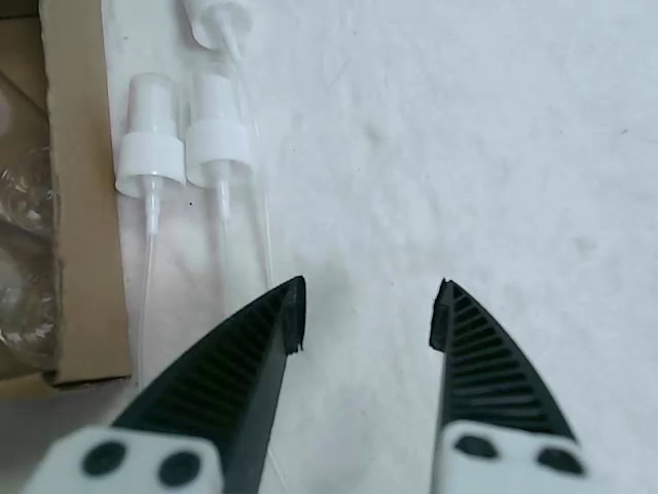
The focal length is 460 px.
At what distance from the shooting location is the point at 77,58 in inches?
6.27

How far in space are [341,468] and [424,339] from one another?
2.07 inches

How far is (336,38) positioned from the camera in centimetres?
19.8

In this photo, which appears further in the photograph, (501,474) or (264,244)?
(264,244)

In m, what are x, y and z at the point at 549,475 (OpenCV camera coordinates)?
(0.032, 0.034, 0.070)

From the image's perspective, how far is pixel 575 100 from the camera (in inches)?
7.63

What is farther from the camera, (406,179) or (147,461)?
(406,179)

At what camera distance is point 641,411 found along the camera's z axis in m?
0.16

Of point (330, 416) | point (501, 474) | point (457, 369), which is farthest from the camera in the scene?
point (330, 416)

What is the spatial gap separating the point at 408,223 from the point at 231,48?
10.3 cm

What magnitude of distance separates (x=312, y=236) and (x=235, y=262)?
0.099 feet

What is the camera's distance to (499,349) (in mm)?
106

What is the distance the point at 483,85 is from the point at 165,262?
0.15m

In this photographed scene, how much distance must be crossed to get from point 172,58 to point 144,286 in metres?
0.10

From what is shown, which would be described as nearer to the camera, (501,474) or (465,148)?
(501,474)

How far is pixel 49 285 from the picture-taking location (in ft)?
0.55

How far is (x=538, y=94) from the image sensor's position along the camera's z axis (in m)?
0.19

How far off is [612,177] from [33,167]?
0.22 meters

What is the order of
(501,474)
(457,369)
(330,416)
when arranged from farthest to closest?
(330,416), (457,369), (501,474)

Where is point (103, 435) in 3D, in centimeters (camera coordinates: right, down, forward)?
(-3.8, 3.0, 7.5)

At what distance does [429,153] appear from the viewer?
0.610 ft

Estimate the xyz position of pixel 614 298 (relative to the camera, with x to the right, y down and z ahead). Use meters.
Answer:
(0.102, 0.019, 0.173)

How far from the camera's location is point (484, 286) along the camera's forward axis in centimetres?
17.3
